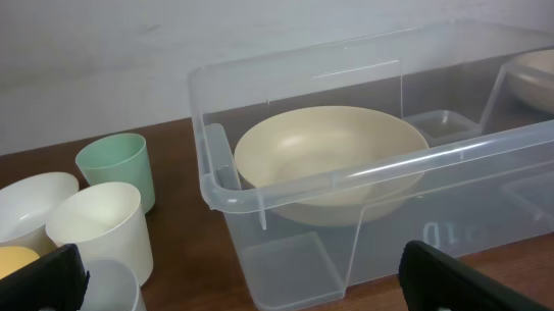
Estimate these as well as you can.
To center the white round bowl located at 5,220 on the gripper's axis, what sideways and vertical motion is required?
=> 11.5 in left, then 7.3 in down.
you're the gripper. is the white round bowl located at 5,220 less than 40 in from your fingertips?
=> Yep.
